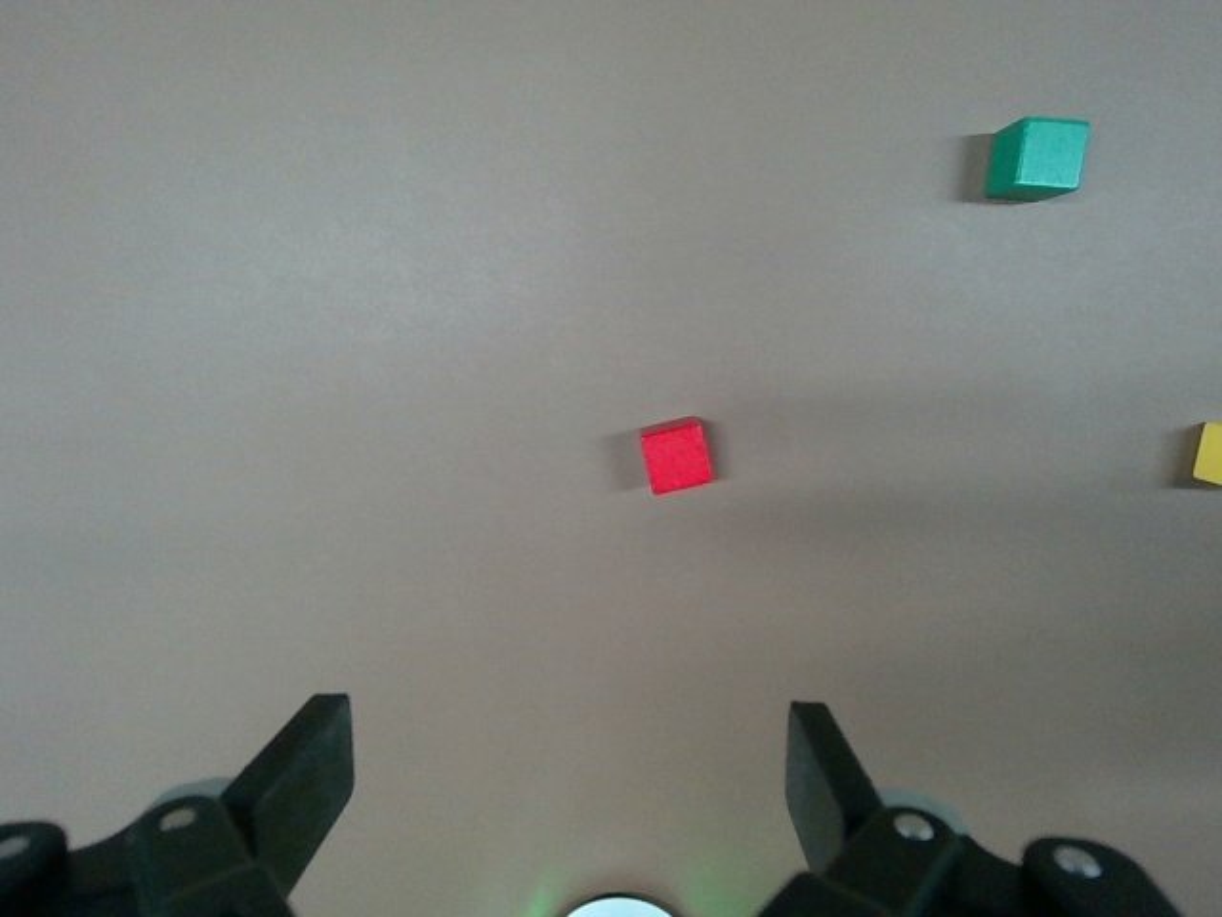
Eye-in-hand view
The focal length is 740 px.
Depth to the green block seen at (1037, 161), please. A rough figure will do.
55 cm

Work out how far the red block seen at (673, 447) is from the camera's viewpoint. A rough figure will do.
59 cm

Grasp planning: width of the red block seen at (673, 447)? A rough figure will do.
5 cm

